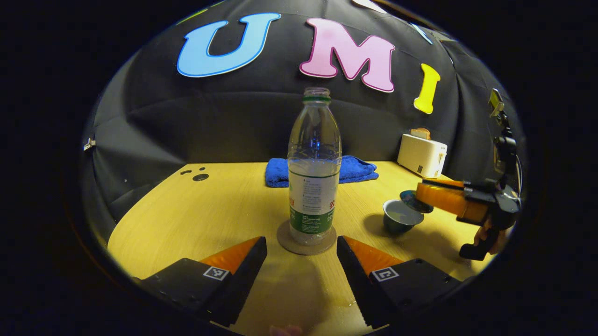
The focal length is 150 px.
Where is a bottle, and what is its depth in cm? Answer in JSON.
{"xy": [314, 157], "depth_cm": 14.2}
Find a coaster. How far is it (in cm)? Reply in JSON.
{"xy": [302, 250], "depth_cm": 18.4}
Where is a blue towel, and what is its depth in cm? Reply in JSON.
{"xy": [358, 171], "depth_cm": 44.1}
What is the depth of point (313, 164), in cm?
14.5
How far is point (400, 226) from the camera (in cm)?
18.4
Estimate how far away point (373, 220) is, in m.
0.26
